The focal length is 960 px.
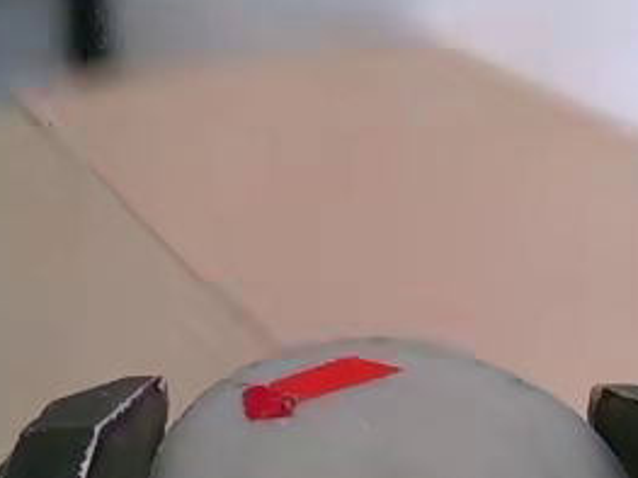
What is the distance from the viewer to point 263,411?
0.313 ft

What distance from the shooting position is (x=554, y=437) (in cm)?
9.2

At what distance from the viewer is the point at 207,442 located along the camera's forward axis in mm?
91

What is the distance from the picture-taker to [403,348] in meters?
0.106

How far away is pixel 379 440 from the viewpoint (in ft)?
0.300

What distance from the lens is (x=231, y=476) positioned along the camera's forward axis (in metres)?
0.087

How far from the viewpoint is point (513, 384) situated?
0.329 ft

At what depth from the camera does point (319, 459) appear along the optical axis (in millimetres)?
89

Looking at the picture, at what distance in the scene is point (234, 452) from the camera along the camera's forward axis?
90 mm
